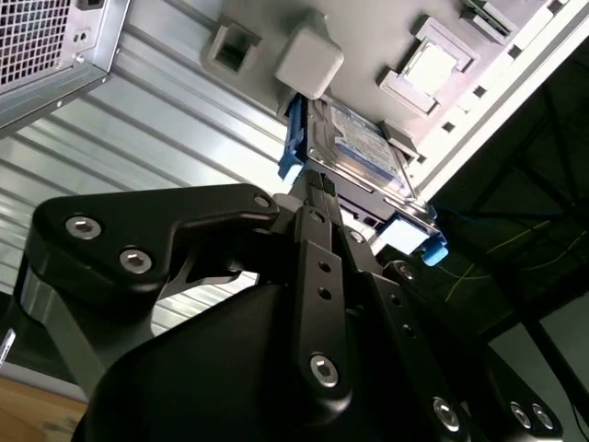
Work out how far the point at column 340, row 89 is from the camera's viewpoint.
The point at column 340, row 89 sits about 32.8 cm away.

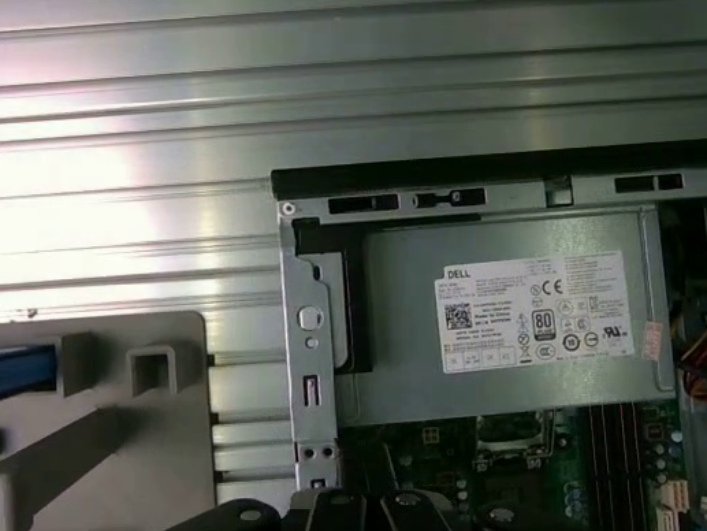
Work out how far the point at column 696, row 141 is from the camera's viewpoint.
The point at column 696, row 141 sits about 22.0 cm away.

